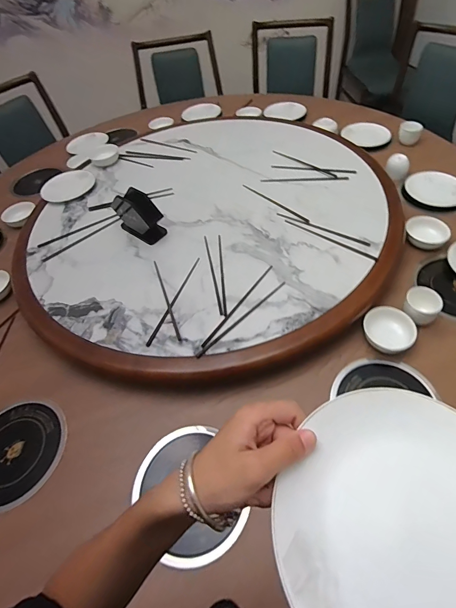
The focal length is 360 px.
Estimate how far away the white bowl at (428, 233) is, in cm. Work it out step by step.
Opposite edges: (405, 233), (451, 233)
Real span ≈ 13.3 cm
Span in pixels = 451 - 405 = 46 px
Distance from the camera = focal length · real span / span in pixels = 360 · 13.3 / 46 = 104.1 cm
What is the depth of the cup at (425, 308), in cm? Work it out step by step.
Opposite edges: (422, 285), (422, 326)
Real span ≈ 9.5 cm
Span in pixels = 326 - 285 = 41 px
Distance from the camera = focal length · real span / span in pixels = 360 · 9.5 / 41 = 83.4 cm
